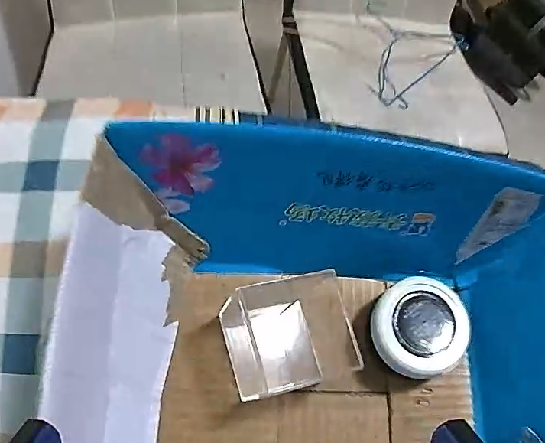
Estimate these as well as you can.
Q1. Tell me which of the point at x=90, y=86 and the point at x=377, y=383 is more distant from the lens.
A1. The point at x=90, y=86 is the farther one.

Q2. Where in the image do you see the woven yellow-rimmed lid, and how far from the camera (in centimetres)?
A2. I can't spot any woven yellow-rimmed lid.

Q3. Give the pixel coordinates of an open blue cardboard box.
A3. x=317, y=197

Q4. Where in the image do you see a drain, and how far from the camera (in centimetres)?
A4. I don't see the drain anywhere in the frame.

